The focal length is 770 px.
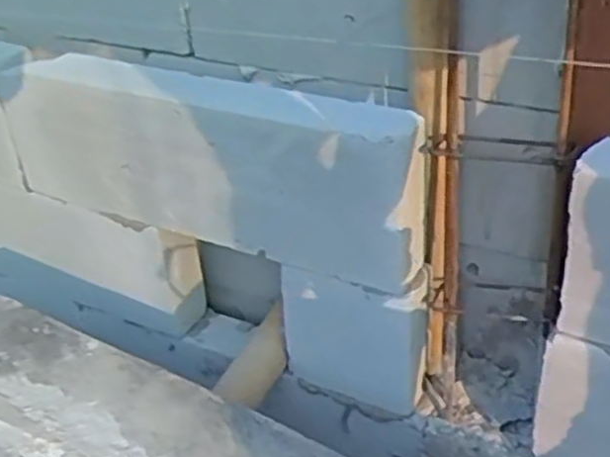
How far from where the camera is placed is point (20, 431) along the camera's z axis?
2.669ft

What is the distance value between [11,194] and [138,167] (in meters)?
0.320

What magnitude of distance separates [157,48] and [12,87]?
0.215 metres

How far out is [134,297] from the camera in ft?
3.902

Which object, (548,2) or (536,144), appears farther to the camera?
(536,144)

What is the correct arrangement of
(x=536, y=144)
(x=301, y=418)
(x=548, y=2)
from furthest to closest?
(x=301, y=418) > (x=536, y=144) > (x=548, y=2)

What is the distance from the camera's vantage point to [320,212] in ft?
2.876

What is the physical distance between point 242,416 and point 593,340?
36.9 centimetres

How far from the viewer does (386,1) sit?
0.865 metres

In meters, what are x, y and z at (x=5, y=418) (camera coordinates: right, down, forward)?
(-0.317, 0.201, 0.828)

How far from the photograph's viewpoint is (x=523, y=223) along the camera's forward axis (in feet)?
3.077

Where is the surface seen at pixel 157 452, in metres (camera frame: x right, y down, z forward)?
(-0.147, 0.224, 0.780)

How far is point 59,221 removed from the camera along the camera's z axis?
46.52 inches

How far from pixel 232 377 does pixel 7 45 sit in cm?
61.8

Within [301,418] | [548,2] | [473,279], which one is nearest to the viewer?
[548,2]

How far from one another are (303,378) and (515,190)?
0.394 m

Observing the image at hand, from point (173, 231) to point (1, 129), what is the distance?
309 mm

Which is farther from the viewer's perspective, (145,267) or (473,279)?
(145,267)

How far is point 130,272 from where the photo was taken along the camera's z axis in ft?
3.791

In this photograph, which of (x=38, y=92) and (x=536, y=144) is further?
(x=38, y=92)

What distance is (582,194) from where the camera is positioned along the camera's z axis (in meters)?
0.690

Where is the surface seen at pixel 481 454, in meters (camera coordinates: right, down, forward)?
(0.222, 0.283, 0.965)

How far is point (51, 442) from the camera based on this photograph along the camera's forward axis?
0.796 metres
